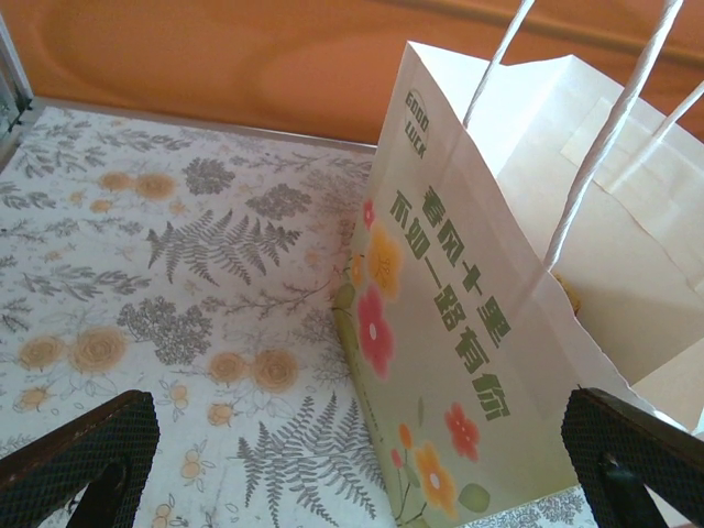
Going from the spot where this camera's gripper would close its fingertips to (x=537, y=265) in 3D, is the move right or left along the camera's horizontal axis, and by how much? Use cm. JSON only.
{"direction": "right", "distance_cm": 6.3}

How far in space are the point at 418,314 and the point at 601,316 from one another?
0.399 feet

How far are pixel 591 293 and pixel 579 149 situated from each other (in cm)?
9.2

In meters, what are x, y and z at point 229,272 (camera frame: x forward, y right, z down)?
(0.425, -0.122, 0.009)

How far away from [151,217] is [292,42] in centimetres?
26.4

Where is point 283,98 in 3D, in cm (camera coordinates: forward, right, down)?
(56.7, -9.2, -21.8)

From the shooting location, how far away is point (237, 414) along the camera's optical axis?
347 mm

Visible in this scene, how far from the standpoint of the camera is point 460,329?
207 mm

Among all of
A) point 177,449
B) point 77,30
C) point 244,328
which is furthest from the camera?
point 77,30

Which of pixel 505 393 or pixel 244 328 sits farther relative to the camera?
pixel 244 328

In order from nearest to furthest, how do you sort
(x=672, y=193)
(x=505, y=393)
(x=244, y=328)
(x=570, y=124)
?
(x=505, y=393), (x=672, y=193), (x=570, y=124), (x=244, y=328)

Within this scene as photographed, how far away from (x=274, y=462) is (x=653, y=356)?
0.881ft

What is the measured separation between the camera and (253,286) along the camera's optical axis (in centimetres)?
42.2

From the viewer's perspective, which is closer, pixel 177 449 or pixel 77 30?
pixel 177 449

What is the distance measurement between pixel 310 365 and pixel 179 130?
34.5 centimetres

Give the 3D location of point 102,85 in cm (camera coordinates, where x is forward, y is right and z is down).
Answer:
(53.8, -31.7, -22.5)

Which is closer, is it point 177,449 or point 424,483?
point 424,483

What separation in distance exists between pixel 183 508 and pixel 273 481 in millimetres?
65

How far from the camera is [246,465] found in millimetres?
326

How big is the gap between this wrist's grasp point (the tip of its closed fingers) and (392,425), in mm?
225

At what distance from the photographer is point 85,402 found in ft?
1.075

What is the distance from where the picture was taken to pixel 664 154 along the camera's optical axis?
0.753 ft

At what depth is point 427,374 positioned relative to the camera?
24.5 cm

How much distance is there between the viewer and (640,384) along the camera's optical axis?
237mm

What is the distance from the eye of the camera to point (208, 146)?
1.725 feet

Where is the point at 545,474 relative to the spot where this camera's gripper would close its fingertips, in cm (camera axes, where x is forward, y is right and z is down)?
(6.7, 7.2, 4.8)

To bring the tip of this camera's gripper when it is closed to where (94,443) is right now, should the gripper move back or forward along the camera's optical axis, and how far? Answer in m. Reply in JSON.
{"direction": "back", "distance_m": 0.022}
